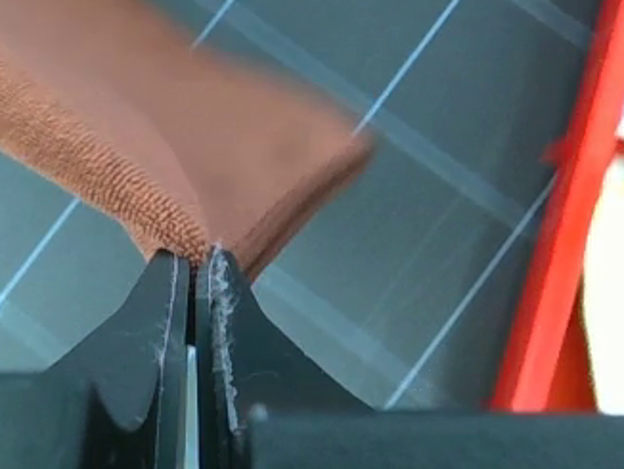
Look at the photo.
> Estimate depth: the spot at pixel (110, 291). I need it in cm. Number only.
41.9
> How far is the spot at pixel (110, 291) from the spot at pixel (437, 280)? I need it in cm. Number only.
18.4
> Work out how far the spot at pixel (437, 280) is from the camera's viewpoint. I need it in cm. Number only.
43.6
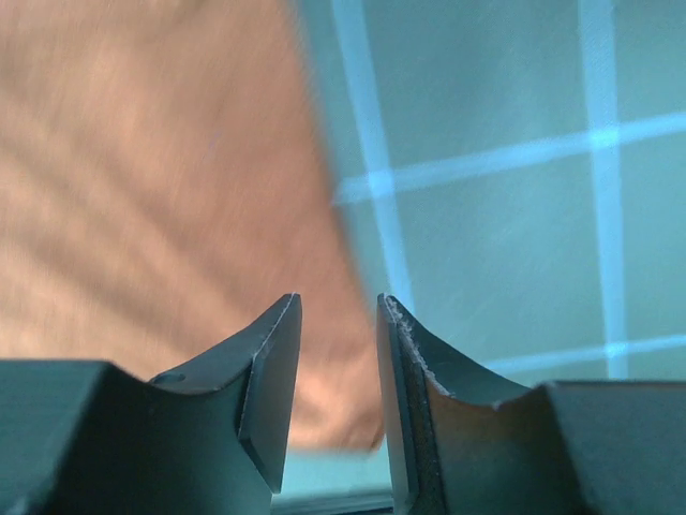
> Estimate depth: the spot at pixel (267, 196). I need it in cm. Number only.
21.0
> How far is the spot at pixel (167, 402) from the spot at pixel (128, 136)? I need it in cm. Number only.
19.9
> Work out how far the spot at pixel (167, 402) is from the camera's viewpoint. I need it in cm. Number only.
4.4
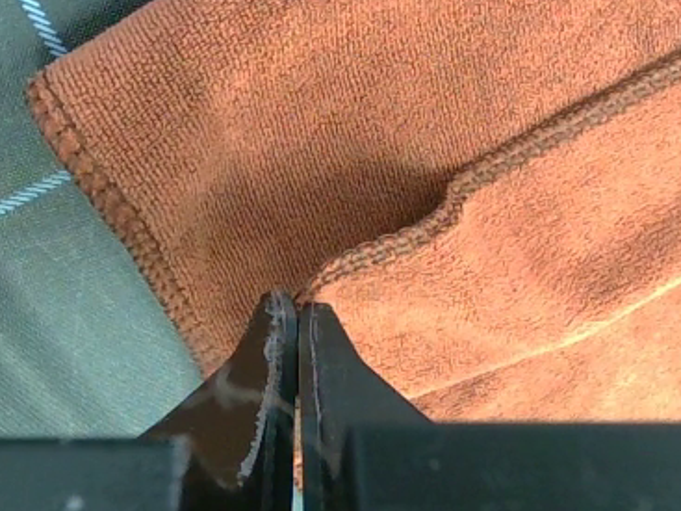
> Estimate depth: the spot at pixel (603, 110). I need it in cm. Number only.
17.7
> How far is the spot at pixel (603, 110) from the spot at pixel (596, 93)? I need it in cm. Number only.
0.4
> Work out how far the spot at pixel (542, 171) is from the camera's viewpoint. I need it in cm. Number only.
17.8
